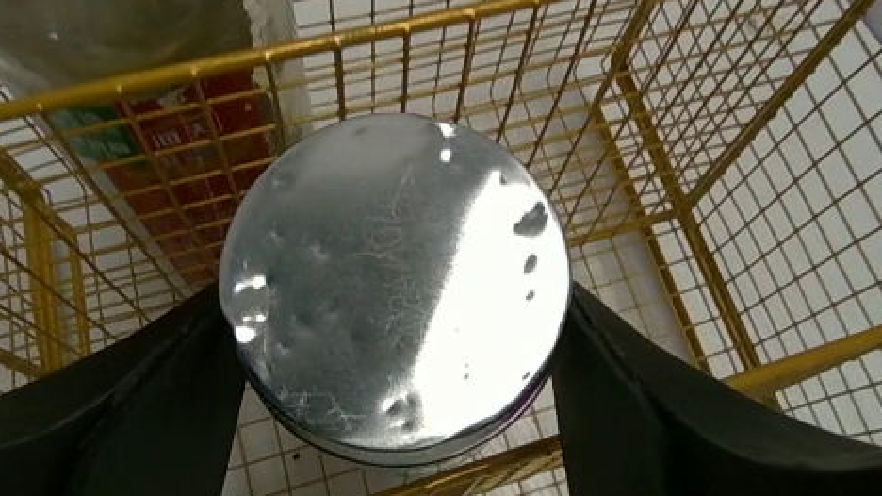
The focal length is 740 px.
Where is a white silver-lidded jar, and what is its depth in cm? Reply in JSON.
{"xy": [394, 289], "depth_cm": 11.9}
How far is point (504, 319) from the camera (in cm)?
11.8
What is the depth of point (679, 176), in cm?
31.4
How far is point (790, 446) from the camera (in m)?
0.070
